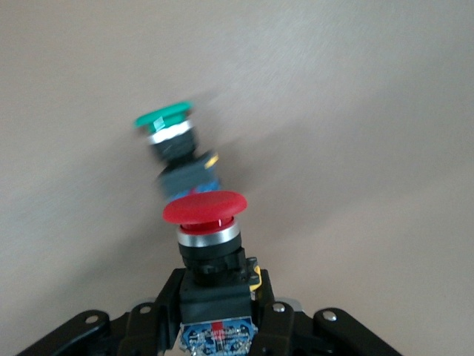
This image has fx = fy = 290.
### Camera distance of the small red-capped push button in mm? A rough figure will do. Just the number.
130

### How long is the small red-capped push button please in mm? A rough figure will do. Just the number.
39

